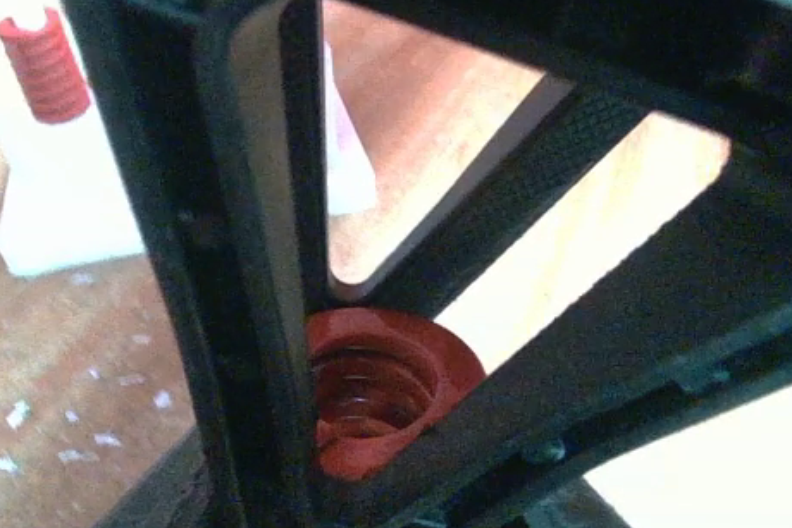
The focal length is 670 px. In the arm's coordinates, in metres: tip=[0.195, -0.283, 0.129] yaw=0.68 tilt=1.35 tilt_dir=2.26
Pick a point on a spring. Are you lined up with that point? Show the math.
Spring: at (381, 408)
Going straight down, the gripper lands at: (364, 429)
Error right in the picture: about 0.003 m
Error up in the picture: about -0.004 m
Picture right, in the arm's axes = (cos(yaw), sin(yaw)) = (cos(0.68), sin(0.68)) = (0.778, 0.629)
Picture up, in the arm's axes = (-sin(yaw), cos(yaw)) = (-0.629, 0.778)
Move = error right * picture right + error up * picture up = 0.003 * (0.778, 0.629) + (-0.004) * (-0.629, 0.778) = (0.005, -0.001) m
New position = tip + move = (0.195, -0.283) + (0.005, -0.001) = (0.200, -0.284) m
Length of the move = sqrt(0.005^2 + (-0.001)^2) = 0.005 m
Lined up (within 0.02 m)? 0.005 < 0.02, so yes
